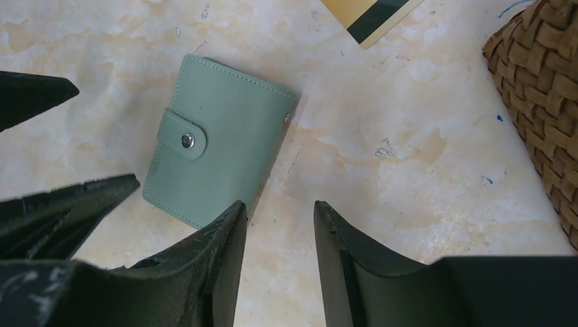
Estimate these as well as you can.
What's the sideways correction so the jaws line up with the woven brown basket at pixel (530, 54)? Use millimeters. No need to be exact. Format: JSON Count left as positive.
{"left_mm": -100}
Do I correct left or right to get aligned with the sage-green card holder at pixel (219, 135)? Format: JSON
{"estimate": "left"}
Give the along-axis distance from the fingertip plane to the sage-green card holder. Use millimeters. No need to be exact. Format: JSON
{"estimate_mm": 54}
